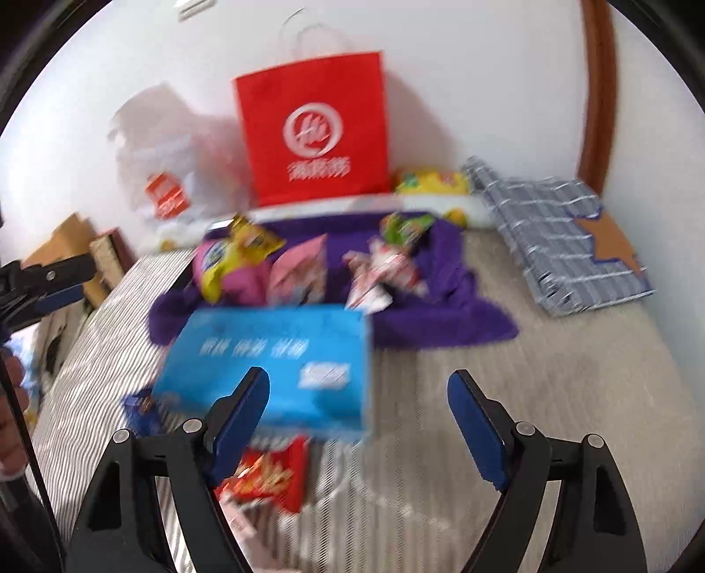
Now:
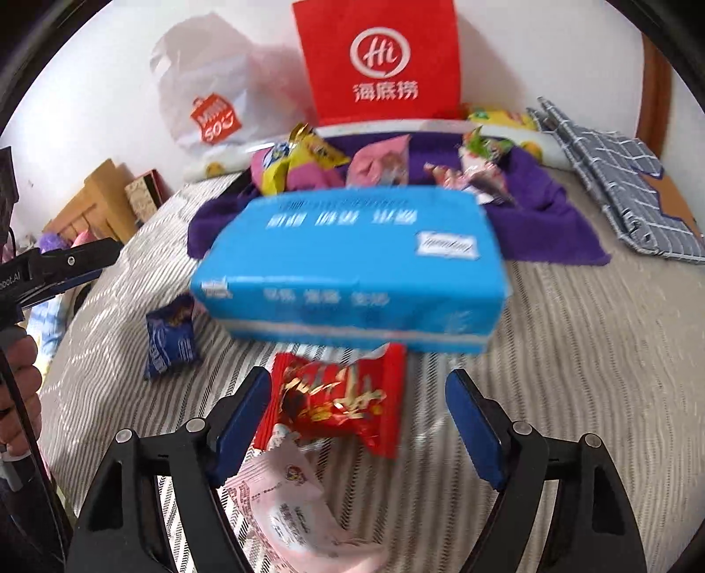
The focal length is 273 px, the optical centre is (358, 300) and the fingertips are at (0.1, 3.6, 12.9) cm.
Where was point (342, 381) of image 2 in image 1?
[260, 465]
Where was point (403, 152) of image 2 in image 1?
[318, 254]
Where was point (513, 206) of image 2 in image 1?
[418, 300]
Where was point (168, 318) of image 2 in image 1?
[139, 403]
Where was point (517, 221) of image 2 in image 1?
[413, 321]
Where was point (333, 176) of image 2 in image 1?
[264, 269]
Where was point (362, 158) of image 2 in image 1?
[280, 269]
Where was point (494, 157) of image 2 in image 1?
[410, 240]
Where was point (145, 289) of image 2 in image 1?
[116, 368]
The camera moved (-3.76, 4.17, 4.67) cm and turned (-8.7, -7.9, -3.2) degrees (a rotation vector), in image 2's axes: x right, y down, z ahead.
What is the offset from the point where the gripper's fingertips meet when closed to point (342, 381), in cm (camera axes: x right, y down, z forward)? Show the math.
In image 1: (260, 465)
Lens distortion: too large to triangulate
Estimated depth ≈ 11.0 cm
Right of the camera = (x - centre x) · depth / focal length = (342 - 358) · 11.0 / 273 = -0.6 cm
Down from the camera = (y - centre y) · depth / focal length = (381 - 300) · 11.0 / 273 = 3.3 cm
From the fingertips = (right, down, depth) - fingertips = (-0.6, 3.3, 11.0) - (0.1, 3.6, 12.9) = (-0.7, -0.3, -1.9) cm
Between the fingers? yes
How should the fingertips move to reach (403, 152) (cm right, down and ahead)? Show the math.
In image 1: (318, 254)
Lens distortion: too large to triangulate
Estimated depth ≈ 20.1 cm
Right of the camera ≈ 3.8 cm
Down from the camera ≈ -12.3 cm
From the fingertips = (right, down, depth) - fingertips = (3.8, -12.3, 20.1) - (0.1, 3.6, 12.9) = (3.7, -15.9, 7.2) cm
Between the fingers? no
